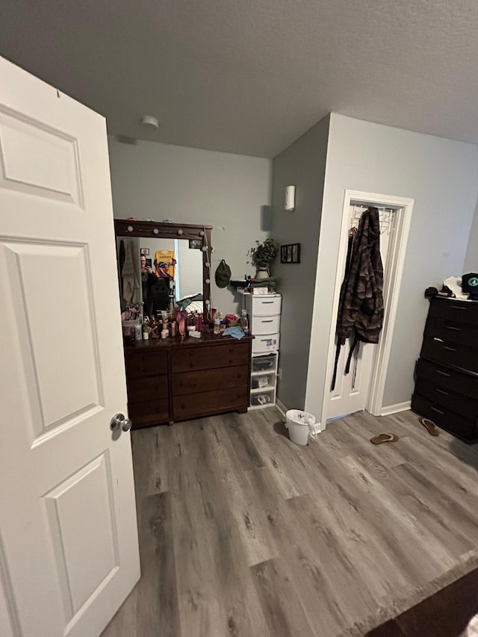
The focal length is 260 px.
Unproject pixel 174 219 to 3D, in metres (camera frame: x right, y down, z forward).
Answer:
(-0.65, -0.99, 2.61)

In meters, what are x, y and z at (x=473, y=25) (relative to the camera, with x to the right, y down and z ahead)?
(1.03, -1.29, 1.15)

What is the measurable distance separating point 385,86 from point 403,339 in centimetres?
204

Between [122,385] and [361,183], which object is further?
[361,183]

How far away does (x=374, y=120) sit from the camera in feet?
6.38

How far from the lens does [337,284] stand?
2168 millimetres

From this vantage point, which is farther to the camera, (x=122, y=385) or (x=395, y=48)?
(x=395, y=48)

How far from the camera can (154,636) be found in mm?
1075

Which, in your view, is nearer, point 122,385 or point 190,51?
point 122,385

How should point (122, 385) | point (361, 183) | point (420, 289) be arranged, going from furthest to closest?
point (420, 289) → point (361, 183) → point (122, 385)

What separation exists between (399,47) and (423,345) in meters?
2.38

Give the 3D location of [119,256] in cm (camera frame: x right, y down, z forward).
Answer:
(-110, -57, 239)

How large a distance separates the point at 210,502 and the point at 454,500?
1.63 meters

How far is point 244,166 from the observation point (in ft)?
8.79

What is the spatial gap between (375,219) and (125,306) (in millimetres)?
2319

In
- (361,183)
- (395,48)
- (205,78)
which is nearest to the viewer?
(395,48)

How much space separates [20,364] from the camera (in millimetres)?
723

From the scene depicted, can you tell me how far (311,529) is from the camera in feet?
5.05

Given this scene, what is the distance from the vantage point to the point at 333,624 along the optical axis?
1138mm

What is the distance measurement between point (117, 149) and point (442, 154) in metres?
2.83

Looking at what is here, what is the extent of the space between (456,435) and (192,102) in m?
3.48

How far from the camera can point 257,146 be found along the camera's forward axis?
8.04 ft

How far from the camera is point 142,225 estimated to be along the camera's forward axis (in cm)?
236
